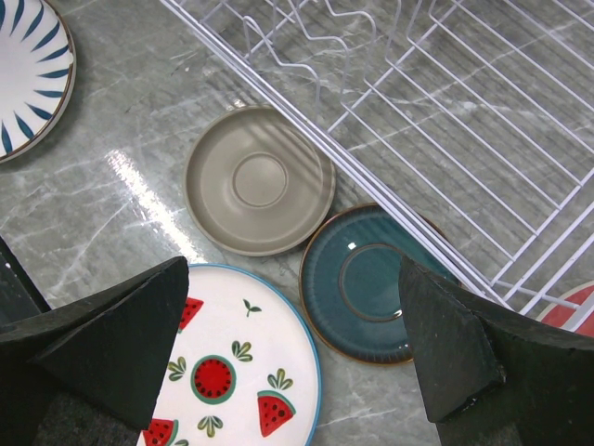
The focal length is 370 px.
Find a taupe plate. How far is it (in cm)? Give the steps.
Pixel: (258, 185)
Edges: (201, 135), (308, 235)
Span in pixels = √((308 - 201)² + (235 - 135)²) = 146 px
Real span ≈ 14.0 cm
Depth = focal length × real span / span in pixels = 370 × 14.0 / 146 = 35.5 cm
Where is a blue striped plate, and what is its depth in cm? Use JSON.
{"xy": [38, 67], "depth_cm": 38.1}
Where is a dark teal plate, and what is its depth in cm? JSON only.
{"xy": [351, 259], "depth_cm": 33.2}
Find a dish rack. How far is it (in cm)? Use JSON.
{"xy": [450, 106], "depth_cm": 35.1}
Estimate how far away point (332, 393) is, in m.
0.32
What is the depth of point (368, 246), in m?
0.33
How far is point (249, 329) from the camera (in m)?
0.33
